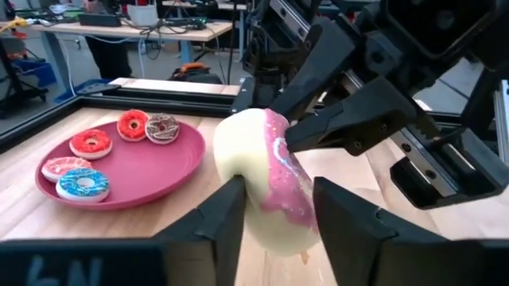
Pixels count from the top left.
By the rule that equal-sized things look smaller with distance, which of two equal-sized objects at these positions would seem smallest, the pink-frosted donut at pixel (251, 155) or the chocolate donut at pixel (161, 127)? the chocolate donut
When passing the red donut at pixel (133, 119) over to the pink-frosted donut at pixel (251, 155), does the object travel rightward in the photo? yes
Measuring sideways from the chocolate donut at pixel (161, 127), which edge of the frame, left or right, could a ruler reach only in the longest distance? right
Seen by the camera, which item is not farther right, the pink-frosted donut at pixel (251, 155) or the chocolate donut at pixel (161, 127)? the chocolate donut
